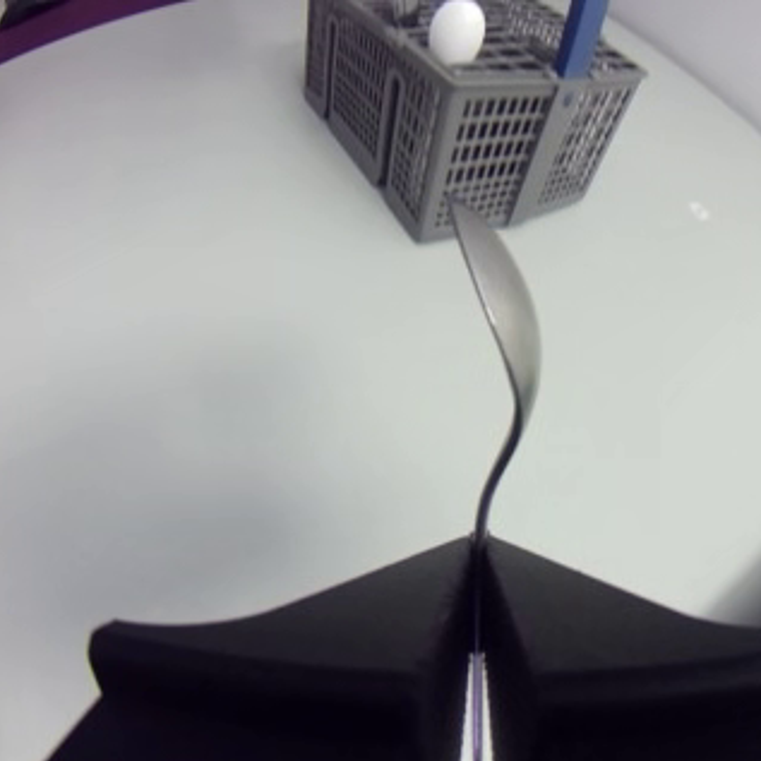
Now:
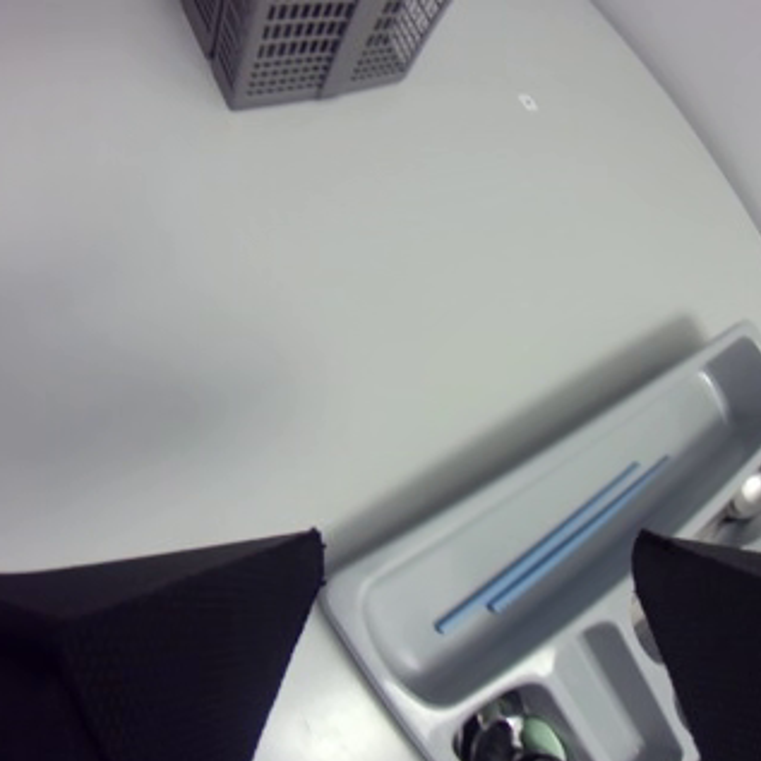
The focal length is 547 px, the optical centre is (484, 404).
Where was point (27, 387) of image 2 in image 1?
[223, 562]
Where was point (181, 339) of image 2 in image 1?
[410, 506]
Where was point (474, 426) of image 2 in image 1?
[725, 569]
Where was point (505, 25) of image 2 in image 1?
[653, 132]
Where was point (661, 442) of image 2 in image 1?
out of view
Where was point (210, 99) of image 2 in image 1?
[387, 229]
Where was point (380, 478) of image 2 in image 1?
hidden
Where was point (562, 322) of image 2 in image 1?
out of view
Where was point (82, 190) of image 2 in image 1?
[263, 334]
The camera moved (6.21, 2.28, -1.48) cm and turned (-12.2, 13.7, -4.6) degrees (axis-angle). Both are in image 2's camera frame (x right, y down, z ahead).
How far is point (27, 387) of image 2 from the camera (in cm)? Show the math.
In image 1: (223, 562)
Lens distortion: too large to triangulate
Depth by eye ≈ 19.9 cm
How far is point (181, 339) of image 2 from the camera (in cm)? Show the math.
In image 1: (410, 506)
Lens distortion: too large to triangulate
Depth by eye ≈ 24.7 cm
